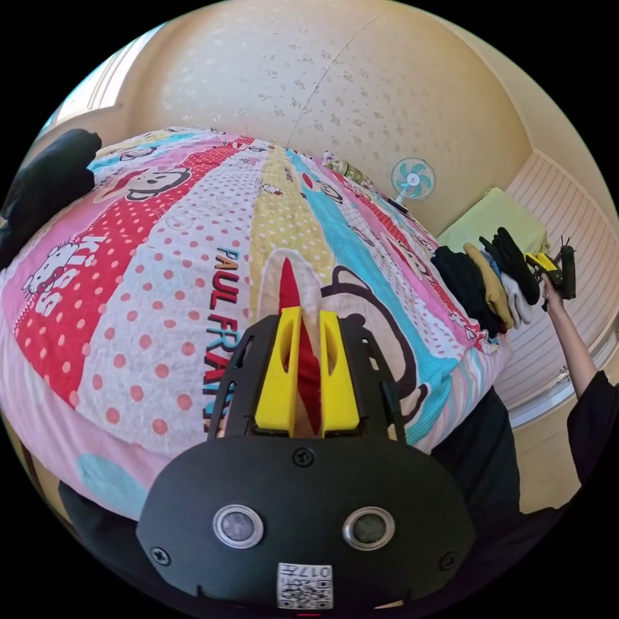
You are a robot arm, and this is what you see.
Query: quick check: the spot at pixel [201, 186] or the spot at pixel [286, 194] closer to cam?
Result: The spot at pixel [201, 186], it seems.
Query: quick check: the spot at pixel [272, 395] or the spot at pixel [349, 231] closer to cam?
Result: The spot at pixel [272, 395], it seems.
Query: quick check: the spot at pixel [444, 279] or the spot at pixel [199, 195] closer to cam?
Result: The spot at pixel [199, 195], it seems.
